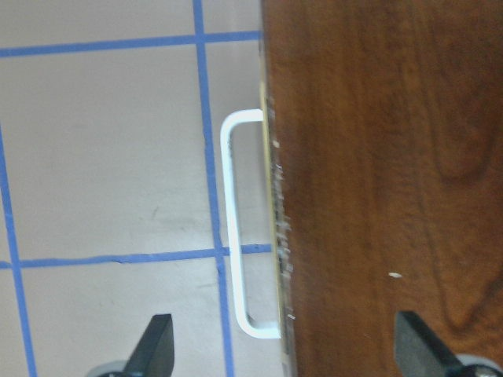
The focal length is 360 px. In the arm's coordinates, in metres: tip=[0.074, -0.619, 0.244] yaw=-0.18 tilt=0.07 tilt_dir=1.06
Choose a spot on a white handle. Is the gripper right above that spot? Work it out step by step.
White handle: at (235, 227)
Spot straight below the gripper: (261, 229)
Error right in the picture ≈ -0.029 m
Error up in the picture ≈ 0.004 m
Picture right, in the arm's axes = (cos(yaw), sin(yaw)) = (cos(-0.18), sin(-0.18)) = (0.984, -0.179)
Picture up, in the arm's axes = (-sin(yaw), cos(yaw)) = (0.179, 0.984)
Move = error right · picture right + error up · picture up = -0.029 · (0.984, -0.179) + 0.004 · (0.179, 0.984) = (-0.028, 0.009) m
New position = tip + move = (0.074, -0.619) + (-0.028, 0.009) = (0.046, -0.610) m
Length of the move = √((-0.028)² + 0.009²) = 0.029 m
Lined up (within 0.02 m)? 0.029 ≥ 0.02, so no
